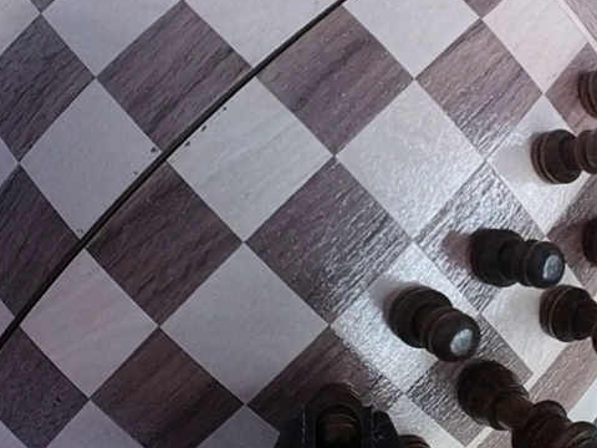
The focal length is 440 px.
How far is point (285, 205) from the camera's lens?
4.22 inches

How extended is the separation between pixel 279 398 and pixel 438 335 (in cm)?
4.6

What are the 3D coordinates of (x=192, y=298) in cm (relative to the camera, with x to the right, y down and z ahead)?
(-2.6, 1.8, 10.6)

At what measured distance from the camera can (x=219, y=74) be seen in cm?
10.5

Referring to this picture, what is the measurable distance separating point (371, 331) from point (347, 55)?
0.072 meters

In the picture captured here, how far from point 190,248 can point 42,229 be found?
4.1 centimetres

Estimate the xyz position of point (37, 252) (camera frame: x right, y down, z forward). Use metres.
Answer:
(-0.069, 0.008, 0.102)

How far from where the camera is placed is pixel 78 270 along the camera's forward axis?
103mm

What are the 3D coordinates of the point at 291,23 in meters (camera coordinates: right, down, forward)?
(-0.002, -0.052, 0.106)

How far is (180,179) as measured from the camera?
0.105m

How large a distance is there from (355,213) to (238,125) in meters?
0.036

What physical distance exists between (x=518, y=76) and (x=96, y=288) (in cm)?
13.0

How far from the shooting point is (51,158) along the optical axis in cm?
10.2

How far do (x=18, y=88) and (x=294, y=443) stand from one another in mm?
112

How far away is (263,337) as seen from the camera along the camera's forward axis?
10.8 cm

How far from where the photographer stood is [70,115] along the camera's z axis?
0.102m

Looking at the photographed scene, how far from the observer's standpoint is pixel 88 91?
0.102 m

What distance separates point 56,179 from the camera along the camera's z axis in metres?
0.102
